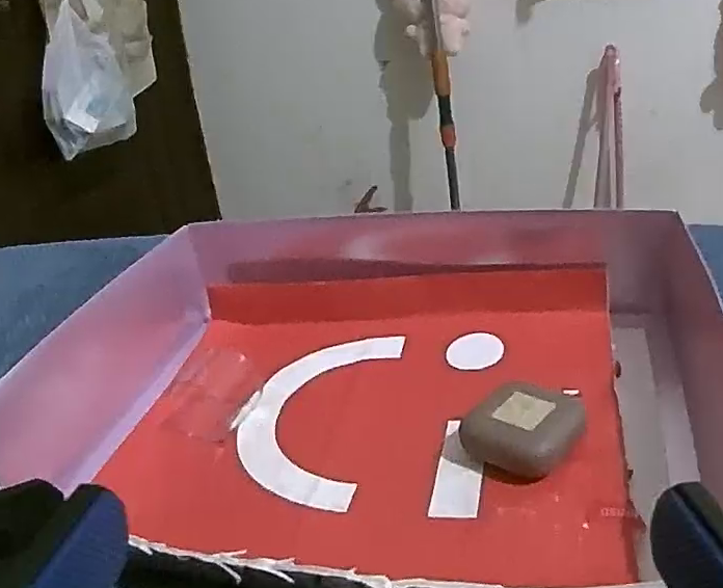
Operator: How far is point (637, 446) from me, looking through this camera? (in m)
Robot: 0.265
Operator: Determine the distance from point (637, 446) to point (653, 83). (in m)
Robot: 1.290
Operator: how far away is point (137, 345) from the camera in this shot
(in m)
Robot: 0.368
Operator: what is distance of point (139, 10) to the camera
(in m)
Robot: 1.286
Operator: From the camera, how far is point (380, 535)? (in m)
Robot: 0.248
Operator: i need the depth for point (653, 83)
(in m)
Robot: 1.295
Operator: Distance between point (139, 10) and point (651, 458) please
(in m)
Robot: 1.407
